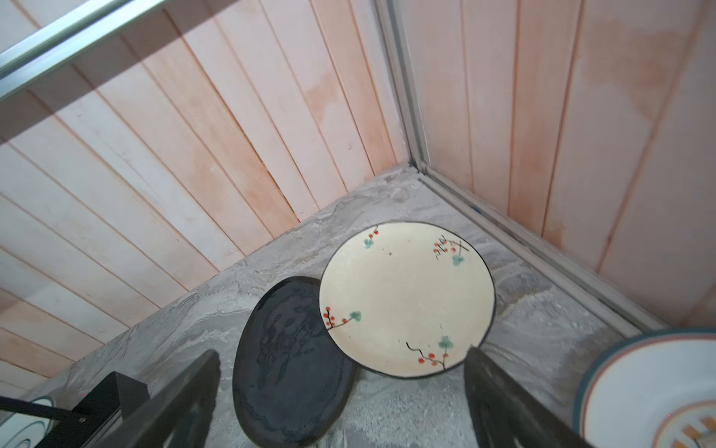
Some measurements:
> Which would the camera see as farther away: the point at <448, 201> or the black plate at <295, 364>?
The point at <448, 201>.
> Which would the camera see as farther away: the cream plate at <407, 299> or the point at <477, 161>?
The point at <477, 161>.
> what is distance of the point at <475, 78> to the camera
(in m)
0.313 m.
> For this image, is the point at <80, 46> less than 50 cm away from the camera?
Yes.
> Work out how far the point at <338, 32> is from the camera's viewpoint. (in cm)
39.6 cm.
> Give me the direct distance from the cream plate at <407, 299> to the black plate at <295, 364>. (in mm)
156 mm.
